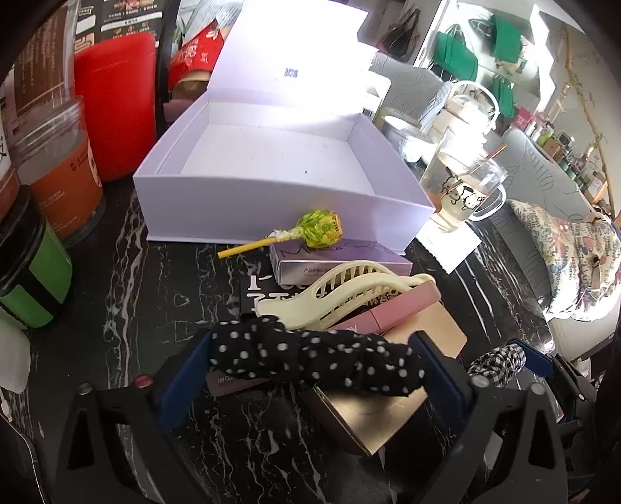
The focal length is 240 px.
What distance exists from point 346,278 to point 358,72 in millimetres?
360

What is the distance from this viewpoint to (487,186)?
7.27 inches

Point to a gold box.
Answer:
[388,403]

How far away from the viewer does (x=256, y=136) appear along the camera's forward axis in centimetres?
27.3

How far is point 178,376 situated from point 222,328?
1.24 inches

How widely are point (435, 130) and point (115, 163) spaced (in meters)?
0.461

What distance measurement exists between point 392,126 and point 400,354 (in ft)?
1.111

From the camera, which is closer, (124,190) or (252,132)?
(124,190)

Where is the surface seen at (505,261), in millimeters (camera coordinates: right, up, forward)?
(298, 1, 272)

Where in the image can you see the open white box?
[272, 171]

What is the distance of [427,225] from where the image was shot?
0.250 metres

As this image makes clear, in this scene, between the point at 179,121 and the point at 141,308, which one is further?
the point at 179,121

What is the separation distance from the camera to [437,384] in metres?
0.073

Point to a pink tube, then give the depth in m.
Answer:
[392, 310], 0.111 m

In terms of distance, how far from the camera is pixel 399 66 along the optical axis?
1.905ft

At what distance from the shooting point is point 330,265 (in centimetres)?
13.5

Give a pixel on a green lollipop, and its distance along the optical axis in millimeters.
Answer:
(318, 229), 140 millimeters

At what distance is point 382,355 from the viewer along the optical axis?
0.085m

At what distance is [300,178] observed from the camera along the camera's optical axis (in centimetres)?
23.5

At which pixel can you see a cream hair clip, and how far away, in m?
(342, 291), 0.111 m

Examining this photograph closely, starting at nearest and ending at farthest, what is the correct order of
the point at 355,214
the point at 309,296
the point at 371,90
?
the point at 309,296, the point at 355,214, the point at 371,90

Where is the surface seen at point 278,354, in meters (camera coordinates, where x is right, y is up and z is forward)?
(-0.012, -0.035, 0.085)

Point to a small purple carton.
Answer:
(341,258)
